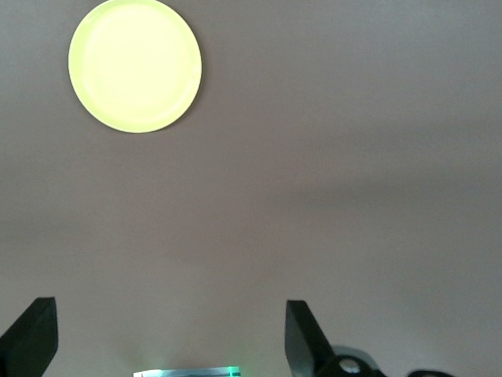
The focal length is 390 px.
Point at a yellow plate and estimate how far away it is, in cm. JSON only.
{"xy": [135, 55], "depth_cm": 55.5}
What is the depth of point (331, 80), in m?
0.56
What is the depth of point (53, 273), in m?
0.65
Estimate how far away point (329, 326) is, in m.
0.68
